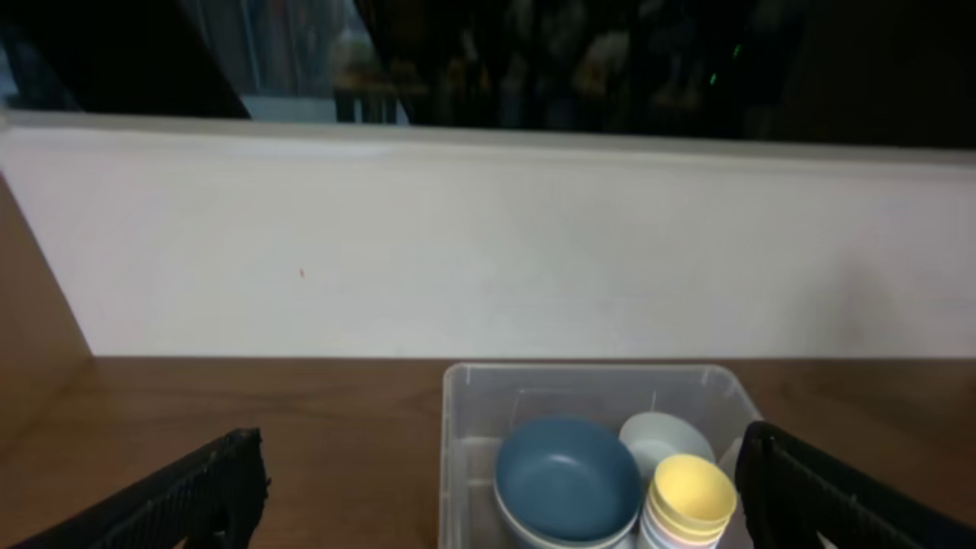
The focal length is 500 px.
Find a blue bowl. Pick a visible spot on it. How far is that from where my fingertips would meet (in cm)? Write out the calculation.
Where the fingertips would meet: at (486, 450), depth: about 9.5 cm
Blue bowl: at (565, 481), depth: about 61.4 cm
Ahead = object depth - fingertip depth = 61.4 - 9.5 = 51.9 cm
Right of the fingertips: about 9.3 cm
Down from the fingertips: about 22.2 cm
Distance = sqrt(ahead^2 + right^2 + down^2) = sqrt(51.9^2 + 9.3^2 + 22.2^2) = 57.2 cm
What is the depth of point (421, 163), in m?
0.655
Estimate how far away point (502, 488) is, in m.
0.554
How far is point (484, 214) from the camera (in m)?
0.702
